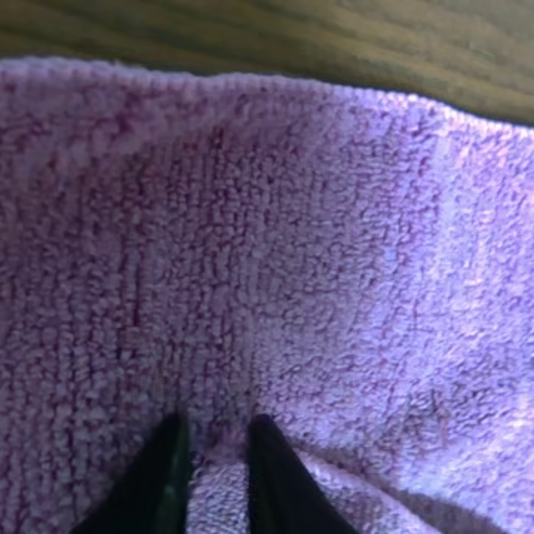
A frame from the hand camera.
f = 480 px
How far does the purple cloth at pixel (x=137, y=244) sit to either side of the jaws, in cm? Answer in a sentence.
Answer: Measured left/right from the fingertips, the purple cloth at pixel (x=137, y=244) sits 1.3 cm to the left.
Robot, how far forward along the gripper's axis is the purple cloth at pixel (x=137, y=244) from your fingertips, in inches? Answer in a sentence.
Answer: The along-axis distance from the fingertips to the purple cloth at pixel (x=137, y=244) works out to 0.3 in.
